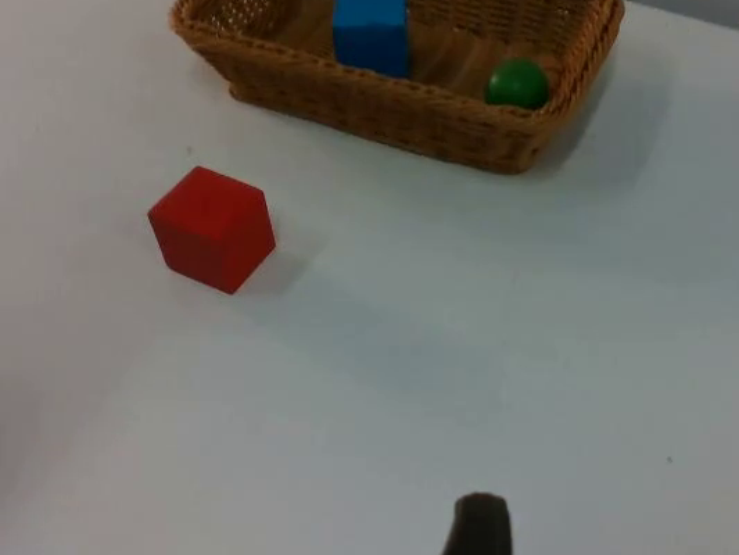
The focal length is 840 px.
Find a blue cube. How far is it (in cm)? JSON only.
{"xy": [370, 28], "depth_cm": 59.1}
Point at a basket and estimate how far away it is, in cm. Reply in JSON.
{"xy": [415, 122], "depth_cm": 57.2}
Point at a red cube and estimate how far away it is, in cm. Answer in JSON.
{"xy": [212, 228], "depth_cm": 48.3}
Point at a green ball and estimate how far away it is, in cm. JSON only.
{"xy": [519, 83], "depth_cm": 57.1}
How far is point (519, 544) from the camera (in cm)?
41.9
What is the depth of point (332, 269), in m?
0.533
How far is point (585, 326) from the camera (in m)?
0.506
